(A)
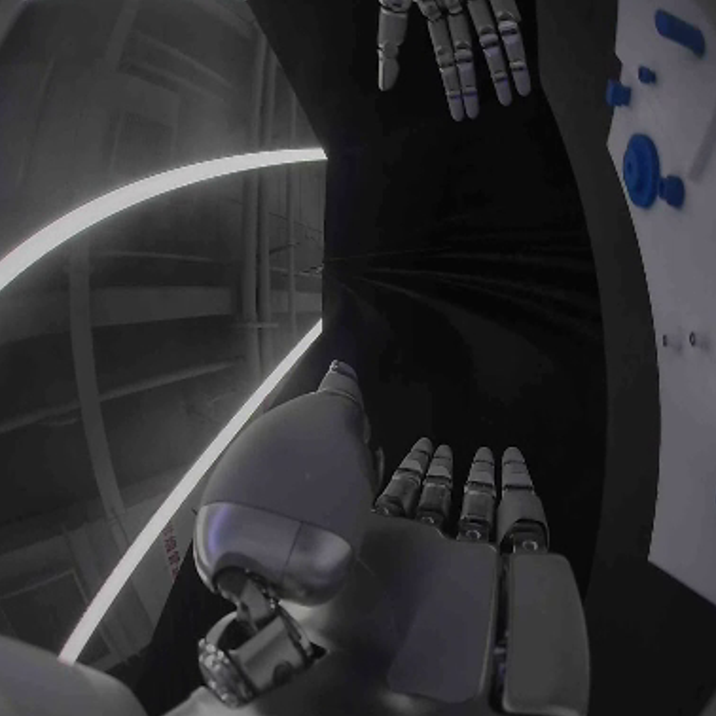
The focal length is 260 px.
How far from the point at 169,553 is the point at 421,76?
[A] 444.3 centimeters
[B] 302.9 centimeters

B

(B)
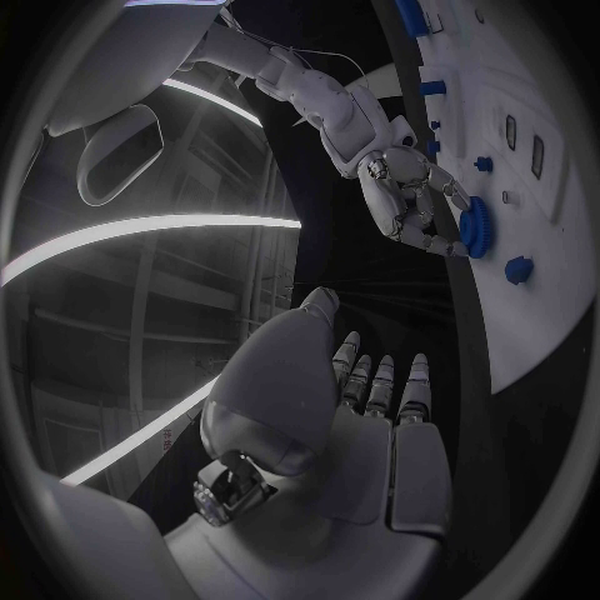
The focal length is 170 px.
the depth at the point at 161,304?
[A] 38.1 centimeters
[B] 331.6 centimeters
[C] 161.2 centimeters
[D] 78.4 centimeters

C

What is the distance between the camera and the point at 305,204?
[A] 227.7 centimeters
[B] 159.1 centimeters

B

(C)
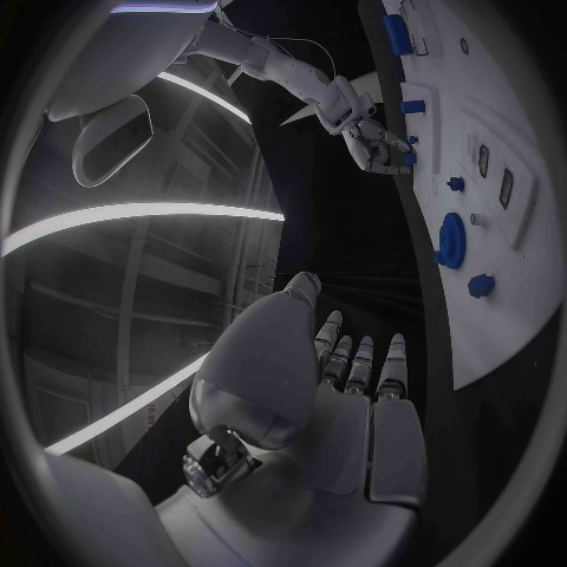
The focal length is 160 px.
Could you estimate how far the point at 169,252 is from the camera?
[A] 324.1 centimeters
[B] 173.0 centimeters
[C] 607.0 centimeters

B

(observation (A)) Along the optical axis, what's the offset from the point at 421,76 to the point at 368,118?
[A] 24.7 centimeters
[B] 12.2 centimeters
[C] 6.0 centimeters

A

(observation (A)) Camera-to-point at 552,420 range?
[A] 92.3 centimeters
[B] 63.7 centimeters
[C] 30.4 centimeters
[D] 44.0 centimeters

B

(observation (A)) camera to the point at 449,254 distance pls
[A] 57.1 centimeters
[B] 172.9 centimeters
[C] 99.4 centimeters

C

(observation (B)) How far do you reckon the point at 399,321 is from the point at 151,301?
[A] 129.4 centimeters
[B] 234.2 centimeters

B

